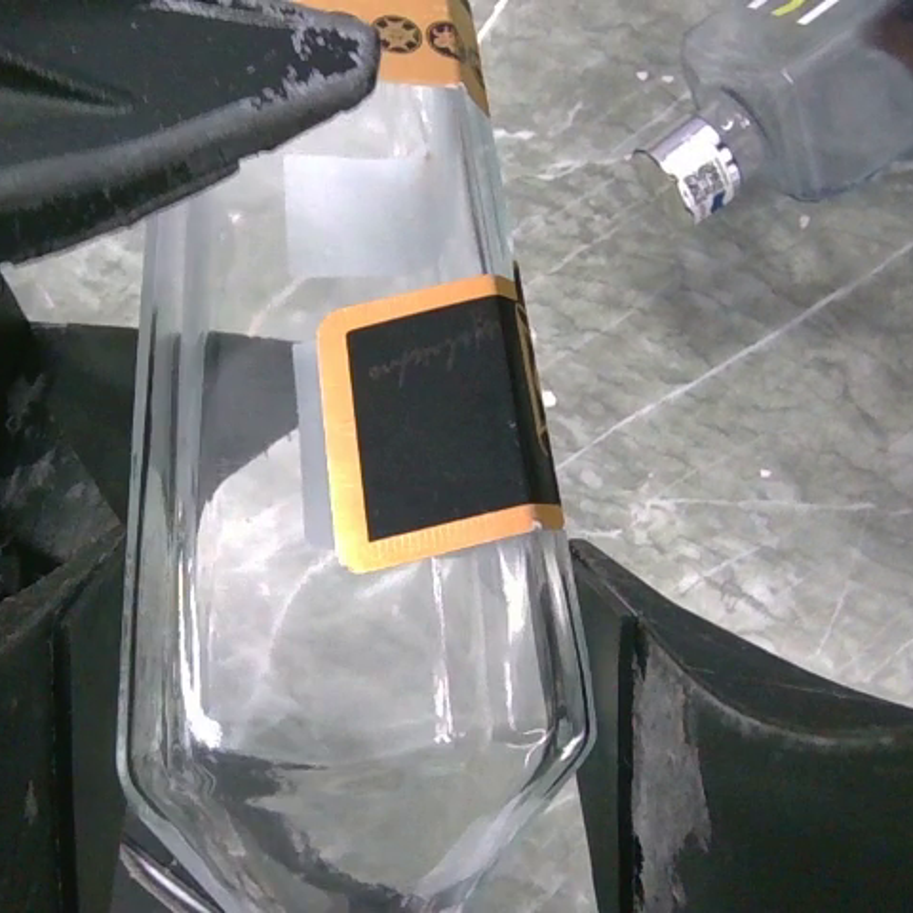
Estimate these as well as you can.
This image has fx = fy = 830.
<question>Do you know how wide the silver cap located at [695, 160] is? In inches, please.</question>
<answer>Roughly 0.8in.</answer>
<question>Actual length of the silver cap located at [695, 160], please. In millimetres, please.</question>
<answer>It measures roughly 30mm.</answer>
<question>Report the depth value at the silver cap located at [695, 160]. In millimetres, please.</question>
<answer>I'd say 273mm.</answer>
